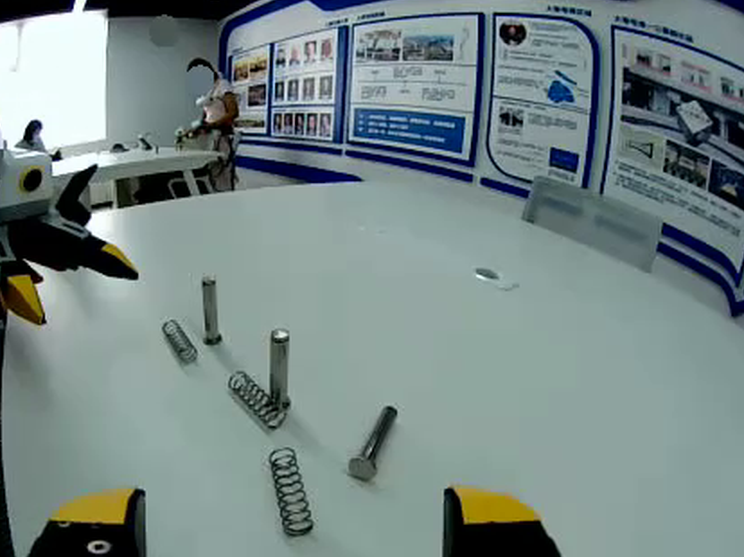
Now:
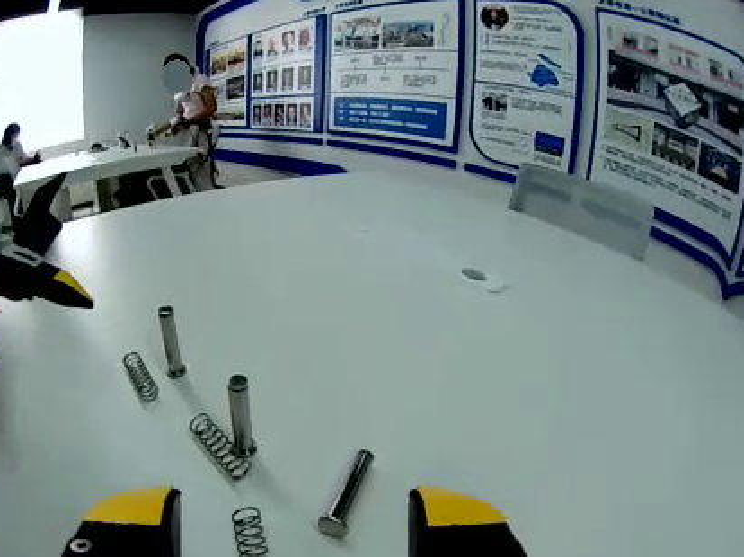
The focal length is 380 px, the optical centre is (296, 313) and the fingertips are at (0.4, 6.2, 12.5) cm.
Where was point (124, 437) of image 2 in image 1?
[164, 393]
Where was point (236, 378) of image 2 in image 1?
[277, 330]
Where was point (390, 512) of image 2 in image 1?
[414, 470]
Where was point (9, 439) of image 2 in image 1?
[47, 392]
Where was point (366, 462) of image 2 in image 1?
[391, 417]
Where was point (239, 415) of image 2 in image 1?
[277, 372]
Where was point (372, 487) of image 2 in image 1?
[397, 441]
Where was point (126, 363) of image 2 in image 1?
[165, 330]
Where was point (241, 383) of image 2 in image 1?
[283, 335]
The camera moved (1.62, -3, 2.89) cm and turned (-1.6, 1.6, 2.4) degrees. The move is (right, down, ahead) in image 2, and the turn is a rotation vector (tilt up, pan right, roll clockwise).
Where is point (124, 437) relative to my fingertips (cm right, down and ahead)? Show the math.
In image 1: (164, 393)
Lens distortion: too large to triangulate
Depth by eye ≈ 22.9 cm
Right of the camera ≈ -11.6 cm
Down from the camera ≈ 8.4 cm
From the fingertips = (right, down, depth) - fingertips = (-11.6, 8.4, 22.9) - (0.4, 6.2, 12.5) = (-12.0, 2.2, 10.4) cm
Between the fingers? no
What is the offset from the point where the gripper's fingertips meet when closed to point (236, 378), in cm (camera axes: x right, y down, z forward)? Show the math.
In image 1: (277, 330)
Lens distortion: small
Without the rotation = (277, 330) rotated by (1.6, -1.6, -2.4) degrees = (267, 320)
Disparity in y = 320 - 378 = -58 px
Pixels from centre = 320 - 313 = 7 px
Depth = (focal length × move down - pixels from centre × move ahead) / disparity = (380 × (-3) - 7 × 2.89) / (-58) = (-1140 - 20.23) / (-58) = -1160.23 / (-58) = 20.0 cm
Right of the camera = (x - centre x) × depth / focal length = (236 - 296) × 20.0 / 380 = -3.2 cm
Down from the camera = (y - centre y) × depth / focal length = (378 - 313) × 20.0 / 380 = 3.4 cm
From the fingertips = (right, down, depth) - fingertips = (-3.2, 3.4, 20.0) - (0.4, 6.2, 12.5) = (-3.6, -2.8, 7.5) cm
Between the fingers? no
